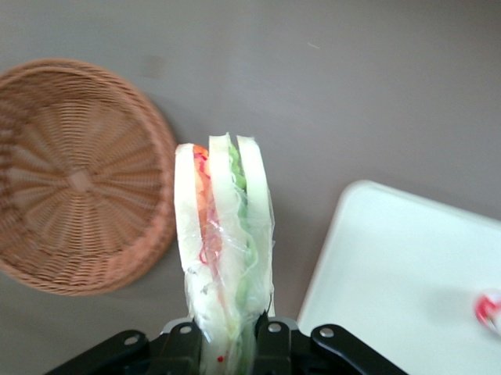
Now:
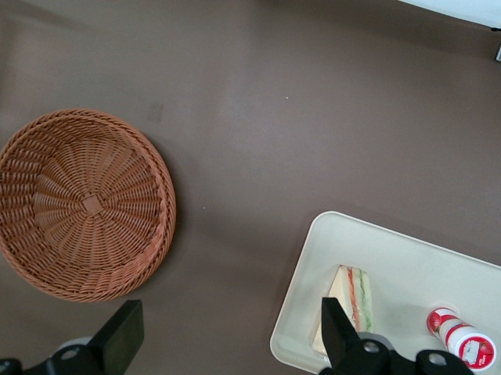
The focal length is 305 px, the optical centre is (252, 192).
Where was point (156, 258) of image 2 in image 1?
[160, 243]
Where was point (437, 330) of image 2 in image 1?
[490, 318]
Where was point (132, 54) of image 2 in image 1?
out of view
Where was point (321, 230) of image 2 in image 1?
[354, 205]
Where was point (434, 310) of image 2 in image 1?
[483, 294]
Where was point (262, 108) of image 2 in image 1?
[283, 60]
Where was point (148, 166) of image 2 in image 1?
[146, 132]
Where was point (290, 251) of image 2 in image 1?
[316, 230]
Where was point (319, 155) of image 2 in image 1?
[352, 116]
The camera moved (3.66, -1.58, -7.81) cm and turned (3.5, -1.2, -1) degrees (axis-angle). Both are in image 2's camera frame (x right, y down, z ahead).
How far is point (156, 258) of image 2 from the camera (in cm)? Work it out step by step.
Same point in image 1: (160, 243)
Lens distortion: small
With the camera's turn undone = (160, 243) rotated by (-3.5, 1.2, 1) degrees = (165, 260)
Shift in x = 165 - 156 = 9 px, too small to triangulate
Depth ≈ 45.4 cm
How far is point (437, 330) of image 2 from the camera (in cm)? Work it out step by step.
Same point in image 1: (490, 318)
Lens distortion: small
With the camera's turn undone = (490, 318) rotated by (-3.5, 1.2, 1) degrees = (505, 347)
Shift in x = 505 - 437 = 68 px
Pixels from centre = 505 - 252 = 253 px
Depth = (focal length · move right - pixels from centre · move ahead) / shift = (305 · 3.66 - 253 · (-7.81)) / 68 = (1116.3 - (-1975.93)) / 68 = 3092.23 / 68 = 45.5 cm
